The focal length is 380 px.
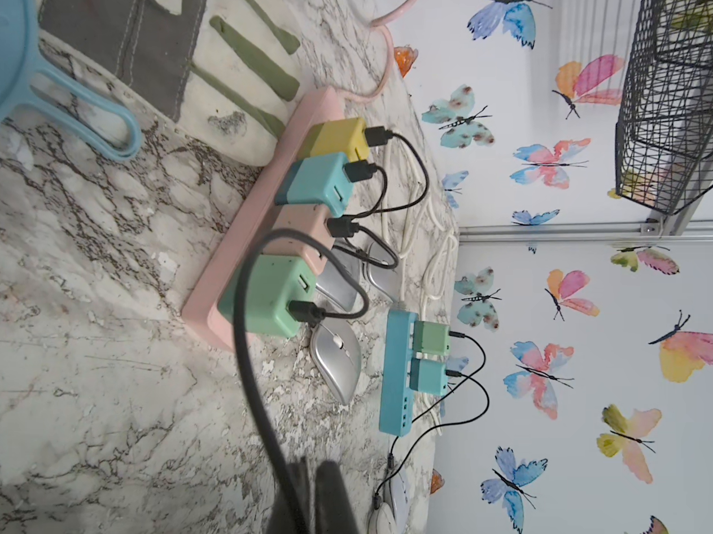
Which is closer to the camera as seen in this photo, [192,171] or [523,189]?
[192,171]

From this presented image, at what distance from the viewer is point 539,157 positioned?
2.476 feet

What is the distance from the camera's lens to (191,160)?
0.229m

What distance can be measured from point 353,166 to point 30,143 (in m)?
0.177

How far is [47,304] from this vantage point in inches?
6.14

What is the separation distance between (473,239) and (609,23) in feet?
1.786

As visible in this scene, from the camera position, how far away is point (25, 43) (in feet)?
0.453

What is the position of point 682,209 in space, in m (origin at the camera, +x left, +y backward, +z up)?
(-0.576, -0.777, 0.099)

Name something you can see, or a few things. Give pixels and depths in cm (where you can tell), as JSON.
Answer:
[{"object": "black cable", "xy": [255, 398]}, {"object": "green charger", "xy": [265, 298], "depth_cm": 20.5}]

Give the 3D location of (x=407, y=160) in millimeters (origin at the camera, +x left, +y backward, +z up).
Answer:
(-75, -605, 154)

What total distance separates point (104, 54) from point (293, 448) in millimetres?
315

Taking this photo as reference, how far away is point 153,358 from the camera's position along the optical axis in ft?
0.684

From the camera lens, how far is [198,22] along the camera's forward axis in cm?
22.1

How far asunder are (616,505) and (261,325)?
83.8 centimetres

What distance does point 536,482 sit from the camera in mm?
815

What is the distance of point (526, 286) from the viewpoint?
0.957 m

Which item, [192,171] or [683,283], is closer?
[192,171]

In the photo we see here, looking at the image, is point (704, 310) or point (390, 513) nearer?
point (390, 513)
